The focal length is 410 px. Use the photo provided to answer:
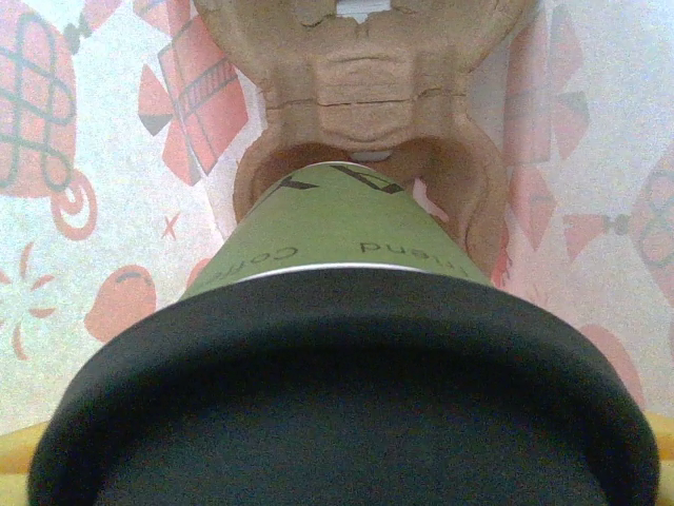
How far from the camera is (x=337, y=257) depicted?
0.222 ft

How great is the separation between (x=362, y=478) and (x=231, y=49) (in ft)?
0.446

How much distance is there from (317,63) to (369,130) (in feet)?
0.094

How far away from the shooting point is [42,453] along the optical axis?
66 millimetres

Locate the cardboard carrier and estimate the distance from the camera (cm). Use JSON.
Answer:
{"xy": [358, 84], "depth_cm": 14.2}

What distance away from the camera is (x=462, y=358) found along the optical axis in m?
0.060

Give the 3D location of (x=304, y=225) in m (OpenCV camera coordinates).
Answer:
(-0.007, -0.006, 0.085)

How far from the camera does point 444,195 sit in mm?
168

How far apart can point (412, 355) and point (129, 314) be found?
0.225m

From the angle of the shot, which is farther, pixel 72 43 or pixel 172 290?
pixel 172 290

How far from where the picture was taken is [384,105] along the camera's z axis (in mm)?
145

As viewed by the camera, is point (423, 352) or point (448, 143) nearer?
point (423, 352)

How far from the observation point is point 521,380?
0.204ft

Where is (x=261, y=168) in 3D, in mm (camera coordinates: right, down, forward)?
(-30, -33, 159)

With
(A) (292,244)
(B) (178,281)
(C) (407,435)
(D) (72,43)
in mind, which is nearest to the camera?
(C) (407,435)

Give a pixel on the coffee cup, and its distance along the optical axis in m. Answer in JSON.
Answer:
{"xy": [337, 238], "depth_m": 0.077}

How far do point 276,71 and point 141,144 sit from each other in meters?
0.089

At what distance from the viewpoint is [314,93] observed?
0.144m

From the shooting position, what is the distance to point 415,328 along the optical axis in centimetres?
5.6
